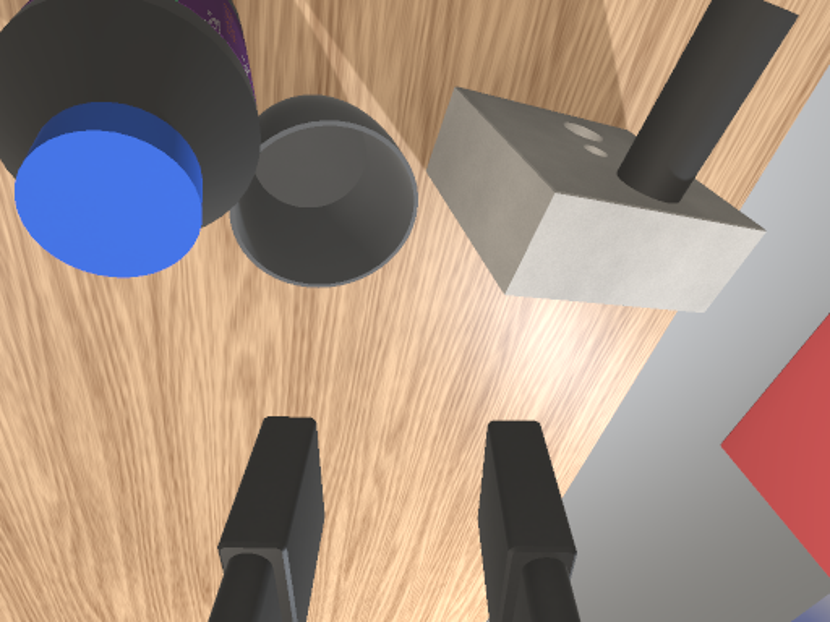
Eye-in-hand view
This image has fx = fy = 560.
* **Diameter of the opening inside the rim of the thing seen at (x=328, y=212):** 6cm
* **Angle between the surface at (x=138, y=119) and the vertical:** 1°
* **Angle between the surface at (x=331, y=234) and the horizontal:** 76°
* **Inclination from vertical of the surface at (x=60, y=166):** 90°
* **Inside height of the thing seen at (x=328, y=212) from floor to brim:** 4cm
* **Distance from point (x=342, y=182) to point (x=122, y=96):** 13cm
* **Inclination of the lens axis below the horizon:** 46°
